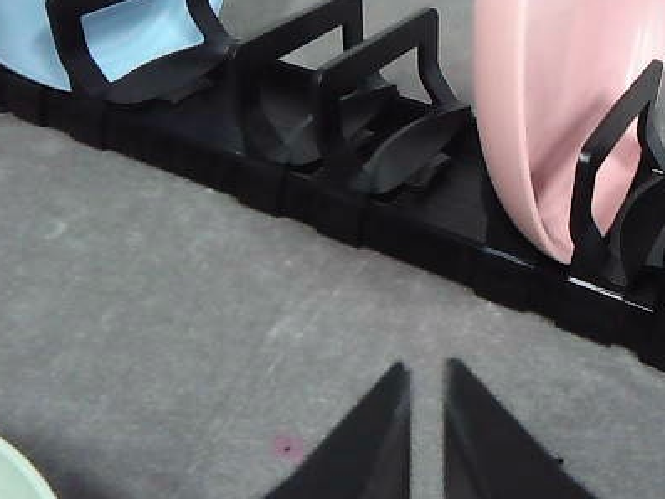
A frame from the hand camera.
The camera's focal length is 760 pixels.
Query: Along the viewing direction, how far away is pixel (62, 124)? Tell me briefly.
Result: Around 42.9 cm.
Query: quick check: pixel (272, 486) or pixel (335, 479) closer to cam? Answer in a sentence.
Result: The closer one is pixel (335, 479).
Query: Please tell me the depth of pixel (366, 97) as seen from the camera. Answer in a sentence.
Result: It's about 41.2 cm away.
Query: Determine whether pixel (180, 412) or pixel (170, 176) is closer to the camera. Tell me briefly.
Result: Pixel (180, 412), by the look of it.
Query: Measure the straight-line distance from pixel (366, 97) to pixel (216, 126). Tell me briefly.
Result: Somewhere around 8.2 cm.
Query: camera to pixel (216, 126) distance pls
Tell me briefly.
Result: Somewhere near 42.0 cm.
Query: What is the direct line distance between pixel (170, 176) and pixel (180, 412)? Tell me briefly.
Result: Close to 15.6 cm.
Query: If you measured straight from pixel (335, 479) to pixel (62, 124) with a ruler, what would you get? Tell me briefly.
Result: Roughly 38.2 cm.
